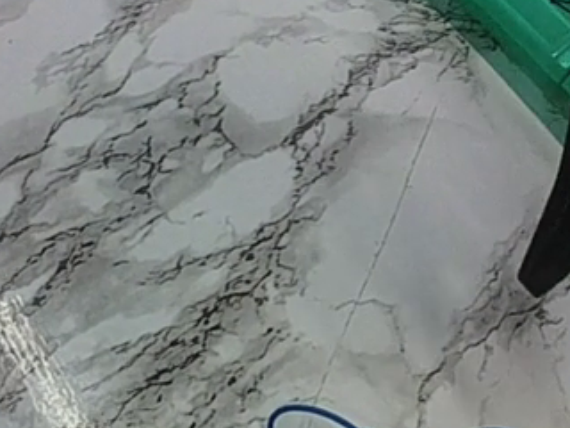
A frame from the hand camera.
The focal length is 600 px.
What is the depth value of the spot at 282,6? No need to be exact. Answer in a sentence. From where the picture was taken, the spot at 282,6 is about 0.28 m away.
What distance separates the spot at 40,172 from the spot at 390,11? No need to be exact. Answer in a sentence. The straight-line distance between the spot at 40,172 and the spot at 390,11 is 0.20 m.
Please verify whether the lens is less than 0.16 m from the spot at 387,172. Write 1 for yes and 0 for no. 0
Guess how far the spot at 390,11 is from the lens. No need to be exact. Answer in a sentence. The photo places the spot at 390,11 at a depth of 0.30 m.
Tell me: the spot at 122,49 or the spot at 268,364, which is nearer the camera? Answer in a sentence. Measured from the camera, the closer of the spot at 122,49 and the spot at 268,364 is the spot at 268,364.
